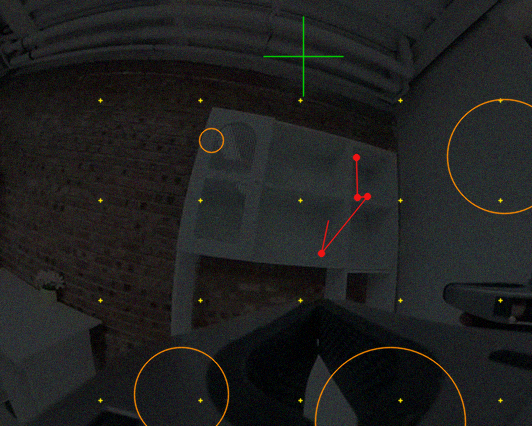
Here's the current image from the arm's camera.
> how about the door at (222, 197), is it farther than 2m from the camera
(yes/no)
no
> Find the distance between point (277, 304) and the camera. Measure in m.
1.044
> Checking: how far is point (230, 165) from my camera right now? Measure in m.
0.808
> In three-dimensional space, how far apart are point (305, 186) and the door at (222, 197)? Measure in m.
0.485
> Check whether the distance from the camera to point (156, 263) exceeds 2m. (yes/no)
no
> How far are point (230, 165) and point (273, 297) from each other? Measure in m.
0.740
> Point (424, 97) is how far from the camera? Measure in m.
0.955
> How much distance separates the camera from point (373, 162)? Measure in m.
0.975
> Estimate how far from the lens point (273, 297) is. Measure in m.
1.048
